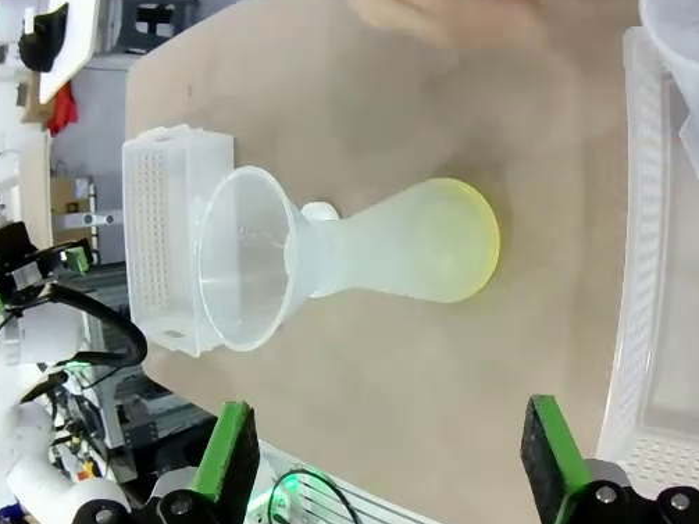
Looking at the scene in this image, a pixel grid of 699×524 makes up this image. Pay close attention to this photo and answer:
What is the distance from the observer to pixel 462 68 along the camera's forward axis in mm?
402

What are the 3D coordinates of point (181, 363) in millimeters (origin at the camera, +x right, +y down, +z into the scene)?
(-282, 167, 799)

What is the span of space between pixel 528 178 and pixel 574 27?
127 mm

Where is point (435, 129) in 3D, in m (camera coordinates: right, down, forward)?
(0.075, -0.116, 0.428)

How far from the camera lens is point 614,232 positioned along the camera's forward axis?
0.333 m

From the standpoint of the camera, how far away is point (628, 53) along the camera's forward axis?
0.243m

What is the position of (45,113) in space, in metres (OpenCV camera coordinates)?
(-2.538, -1.250, 3.551)

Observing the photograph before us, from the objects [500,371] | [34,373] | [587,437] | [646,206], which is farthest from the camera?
[34,373]

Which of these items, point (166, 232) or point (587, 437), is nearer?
point (587, 437)

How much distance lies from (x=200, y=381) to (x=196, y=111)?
16.17 inches

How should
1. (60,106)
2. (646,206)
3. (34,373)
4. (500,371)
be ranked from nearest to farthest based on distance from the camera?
(646,206), (500,371), (34,373), (60,106)

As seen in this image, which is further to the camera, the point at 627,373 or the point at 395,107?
the point at 395,107

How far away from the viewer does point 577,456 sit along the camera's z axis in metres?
0.103

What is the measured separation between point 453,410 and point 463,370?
43 mm

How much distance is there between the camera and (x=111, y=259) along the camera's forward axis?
10.716 feet

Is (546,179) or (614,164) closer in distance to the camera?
(614,164)

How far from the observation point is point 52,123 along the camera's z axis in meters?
3.732

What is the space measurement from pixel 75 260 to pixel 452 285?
36.1 centimetres

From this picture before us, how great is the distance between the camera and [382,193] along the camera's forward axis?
1.556 ft

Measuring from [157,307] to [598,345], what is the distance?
0.649 m

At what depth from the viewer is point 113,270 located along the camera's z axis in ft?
6.867

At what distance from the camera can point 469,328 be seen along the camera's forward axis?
427 millimetres

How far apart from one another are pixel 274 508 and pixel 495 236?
0.714 metres
